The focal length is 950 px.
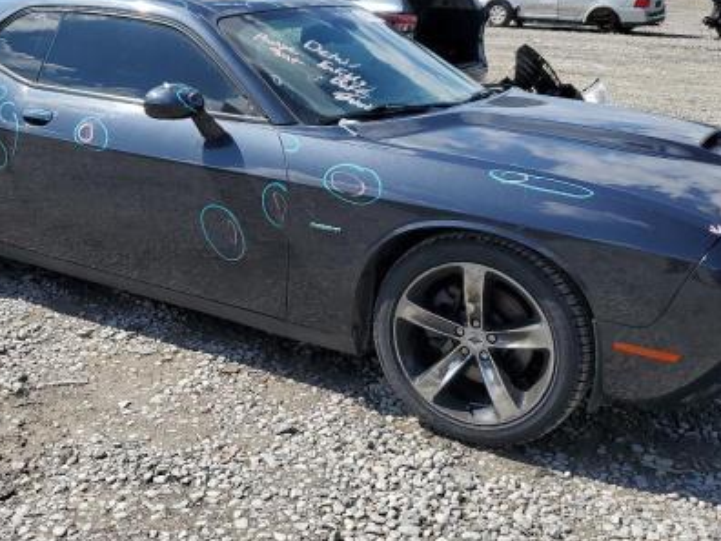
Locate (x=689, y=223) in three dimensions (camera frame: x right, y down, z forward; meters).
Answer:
(1.01, -0.15, 2.99)

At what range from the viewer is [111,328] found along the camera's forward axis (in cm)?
429

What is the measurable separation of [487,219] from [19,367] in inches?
82.1

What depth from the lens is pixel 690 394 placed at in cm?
311

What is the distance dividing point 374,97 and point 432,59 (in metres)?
0.83

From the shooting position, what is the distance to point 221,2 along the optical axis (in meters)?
4.09

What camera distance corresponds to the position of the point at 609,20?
22.6 m

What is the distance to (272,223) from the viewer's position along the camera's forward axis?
3.54 metres

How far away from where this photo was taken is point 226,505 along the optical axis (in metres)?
3.05

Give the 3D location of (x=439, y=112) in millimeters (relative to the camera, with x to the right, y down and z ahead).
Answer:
(327, -659, 3946)

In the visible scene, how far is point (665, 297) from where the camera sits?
9.75ft

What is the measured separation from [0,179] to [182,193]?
1090mm

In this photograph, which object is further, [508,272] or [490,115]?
[490,115]

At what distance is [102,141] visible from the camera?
3.89 m

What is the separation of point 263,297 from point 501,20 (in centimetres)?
2116

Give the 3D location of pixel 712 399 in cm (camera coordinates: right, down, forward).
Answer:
(123, 45, 343)

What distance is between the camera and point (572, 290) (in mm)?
3119

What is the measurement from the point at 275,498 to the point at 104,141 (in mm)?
1705

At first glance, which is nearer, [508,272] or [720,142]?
[508,272]

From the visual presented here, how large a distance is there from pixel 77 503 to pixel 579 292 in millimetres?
1760

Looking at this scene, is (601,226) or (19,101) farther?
(19,101)
